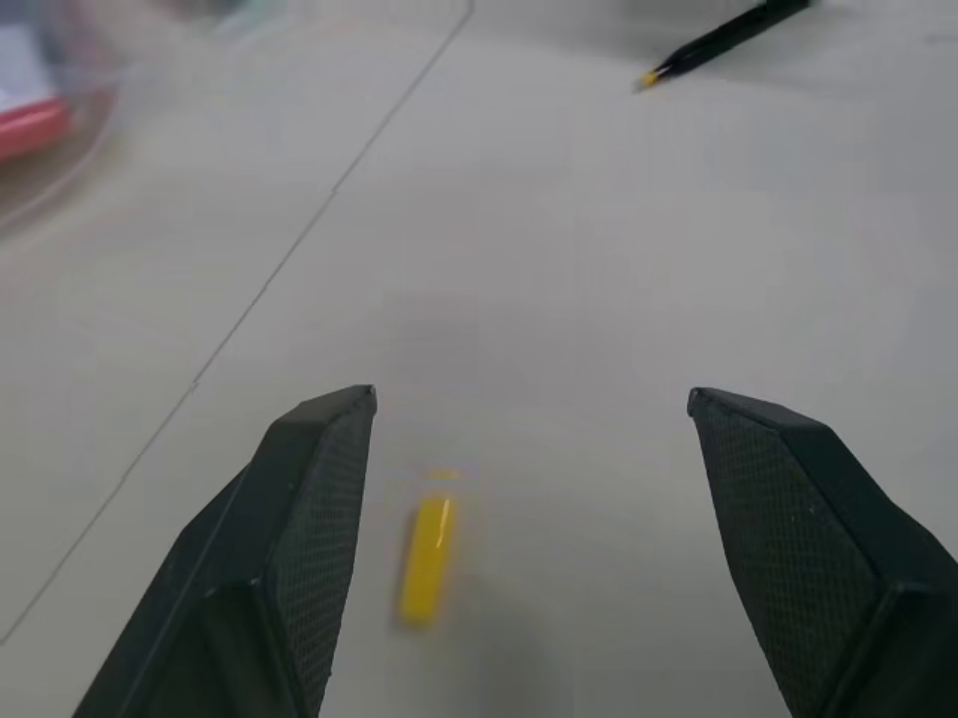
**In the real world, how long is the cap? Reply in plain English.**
It comes to about 3.6cm.

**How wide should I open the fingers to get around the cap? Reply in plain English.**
Something like 1.1cm.

